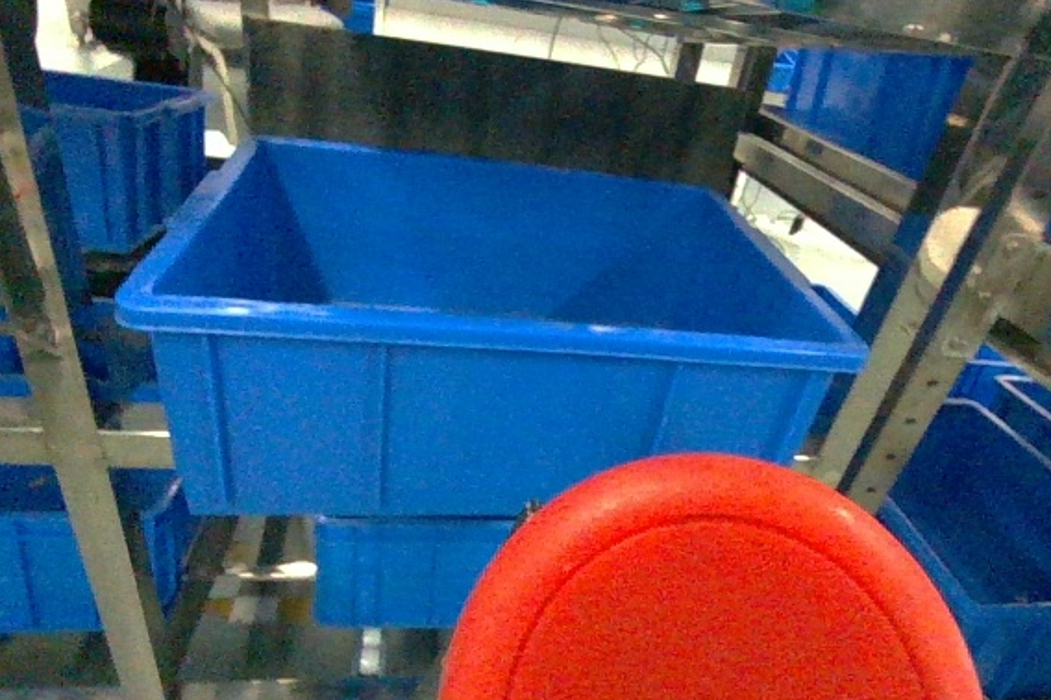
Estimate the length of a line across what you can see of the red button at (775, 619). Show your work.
True size ≈ 4.7 cm
Edges: (459, 619), (953, 619)
Size in the image = 953 − 459 = 494 px
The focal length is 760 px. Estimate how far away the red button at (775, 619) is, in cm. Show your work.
Distance from the camera = focal length × true size / size in the image = 760 × 4.7 / 494 = 7.2 cm
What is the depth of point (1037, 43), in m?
0.519
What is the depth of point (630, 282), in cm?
78.8
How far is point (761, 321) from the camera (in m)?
0.669
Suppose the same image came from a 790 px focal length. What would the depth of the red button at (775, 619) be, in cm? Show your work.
Distance from the camera = focal length × true size / size in the image = 790 × 4.7 / 494 = 7.5 cm
